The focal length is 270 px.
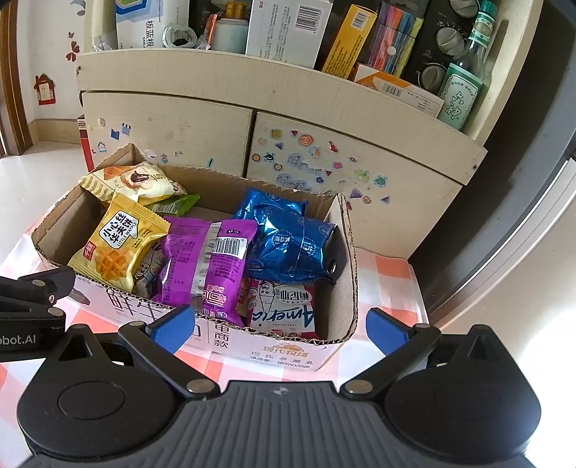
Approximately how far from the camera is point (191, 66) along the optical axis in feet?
0.75

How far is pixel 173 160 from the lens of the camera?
1.058ft

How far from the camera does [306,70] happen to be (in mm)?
222

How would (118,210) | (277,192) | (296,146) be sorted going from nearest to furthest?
(118,210), (296,146), (277,192)

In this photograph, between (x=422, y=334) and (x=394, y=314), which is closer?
(x=422, y=334)

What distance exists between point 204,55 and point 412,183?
277 millimetres

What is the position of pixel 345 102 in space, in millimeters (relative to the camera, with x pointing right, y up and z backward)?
(66, 147, -240)

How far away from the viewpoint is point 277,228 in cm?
23.8

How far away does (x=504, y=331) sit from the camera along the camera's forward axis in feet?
0.99

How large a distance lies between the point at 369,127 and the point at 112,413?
0.30 m

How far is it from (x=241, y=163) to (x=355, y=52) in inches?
7.42

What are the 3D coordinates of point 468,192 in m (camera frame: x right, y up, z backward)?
(0.301, 0.087, -0.349)

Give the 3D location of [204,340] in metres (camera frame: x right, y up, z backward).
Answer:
(-0.063, -0.078, -0.206)

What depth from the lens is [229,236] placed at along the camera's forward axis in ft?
0.75

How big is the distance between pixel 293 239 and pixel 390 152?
0.15m

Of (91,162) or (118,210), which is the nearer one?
(118,210)

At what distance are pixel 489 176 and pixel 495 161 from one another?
27 millimetres

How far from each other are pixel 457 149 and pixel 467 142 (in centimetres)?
1.7

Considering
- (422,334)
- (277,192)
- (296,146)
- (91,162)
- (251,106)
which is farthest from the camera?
(91,162)

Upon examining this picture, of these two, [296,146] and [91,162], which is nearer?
[296,146]

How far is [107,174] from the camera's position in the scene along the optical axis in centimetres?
22.0

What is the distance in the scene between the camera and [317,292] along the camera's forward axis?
0.836 feet

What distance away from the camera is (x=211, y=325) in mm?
184
